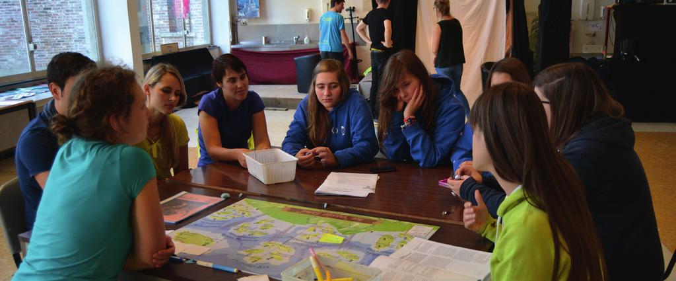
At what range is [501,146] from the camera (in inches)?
48.1

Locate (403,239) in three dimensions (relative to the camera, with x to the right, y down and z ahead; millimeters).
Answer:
(199, 298, 1667)

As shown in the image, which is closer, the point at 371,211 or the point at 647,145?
the point at 371,211

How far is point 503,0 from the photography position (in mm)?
6398

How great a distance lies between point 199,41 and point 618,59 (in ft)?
21.9

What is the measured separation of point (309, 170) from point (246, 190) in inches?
15.6

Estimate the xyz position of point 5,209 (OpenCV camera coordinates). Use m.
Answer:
(-1.17, 0.24, 1.93)

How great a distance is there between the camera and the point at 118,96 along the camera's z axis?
1.42 metres

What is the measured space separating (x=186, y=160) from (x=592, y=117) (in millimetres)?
1945

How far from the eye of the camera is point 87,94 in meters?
1.39

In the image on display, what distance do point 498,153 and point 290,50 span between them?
8.42 metres

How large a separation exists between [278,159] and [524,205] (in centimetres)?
145

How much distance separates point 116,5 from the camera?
22.2 feet

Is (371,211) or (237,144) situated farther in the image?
(237,144)

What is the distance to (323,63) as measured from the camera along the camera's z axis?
9.21ft

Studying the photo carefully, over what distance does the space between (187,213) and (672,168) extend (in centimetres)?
432

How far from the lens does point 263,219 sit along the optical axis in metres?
1.86

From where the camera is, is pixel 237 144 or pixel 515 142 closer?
pixel 515 142

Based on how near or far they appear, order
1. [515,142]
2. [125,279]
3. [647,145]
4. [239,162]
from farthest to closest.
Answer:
[647,145]
[239,162]
[125,279]
[515,142]

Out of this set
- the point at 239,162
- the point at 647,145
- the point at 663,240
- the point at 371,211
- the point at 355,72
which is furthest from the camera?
the point at 355,72

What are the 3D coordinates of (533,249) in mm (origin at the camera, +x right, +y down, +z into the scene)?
(406, 227, 1145)

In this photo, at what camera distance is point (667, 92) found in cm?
643

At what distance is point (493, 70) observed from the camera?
2885 mm
